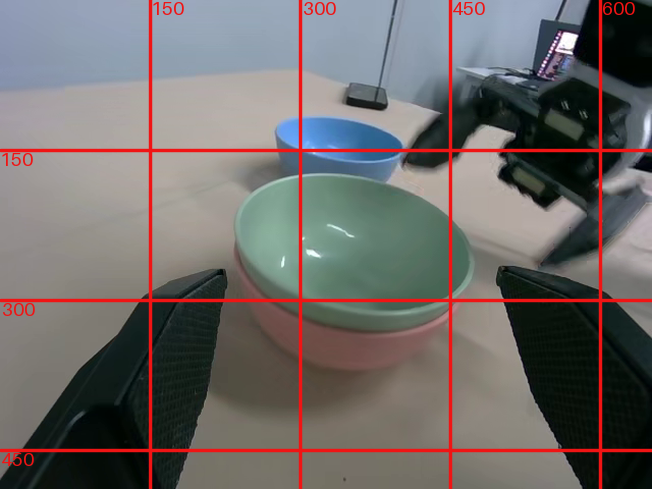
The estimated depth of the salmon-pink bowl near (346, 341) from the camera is 18cm.
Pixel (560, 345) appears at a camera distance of 8cm.
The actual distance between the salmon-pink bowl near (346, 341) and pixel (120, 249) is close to 21cm.
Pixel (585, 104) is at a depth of 20cm.
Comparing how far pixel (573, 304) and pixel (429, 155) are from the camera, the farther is pixel (429, 155).
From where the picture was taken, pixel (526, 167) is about 22cm away.
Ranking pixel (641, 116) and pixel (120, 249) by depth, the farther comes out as pixel (120, 249).
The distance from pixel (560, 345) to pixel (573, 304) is 1cm.
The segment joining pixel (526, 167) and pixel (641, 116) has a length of 5cm.
